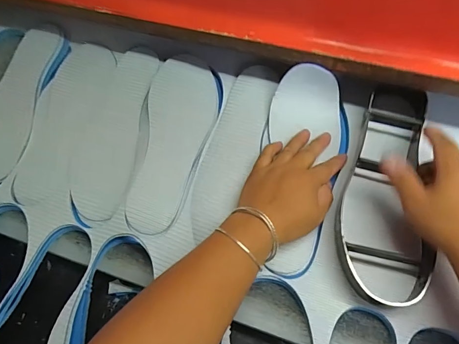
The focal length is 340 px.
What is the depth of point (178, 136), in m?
0.440
